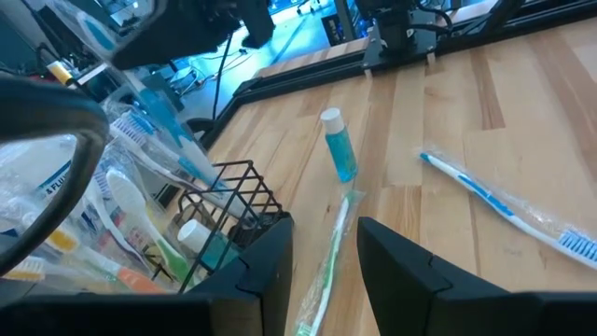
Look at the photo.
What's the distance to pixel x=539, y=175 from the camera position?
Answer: 0.276 m
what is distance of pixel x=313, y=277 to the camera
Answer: 0.295 m
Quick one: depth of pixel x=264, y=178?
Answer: 0.451 m
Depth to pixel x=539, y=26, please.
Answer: 0.435 m
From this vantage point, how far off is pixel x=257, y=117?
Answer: 0.621 m
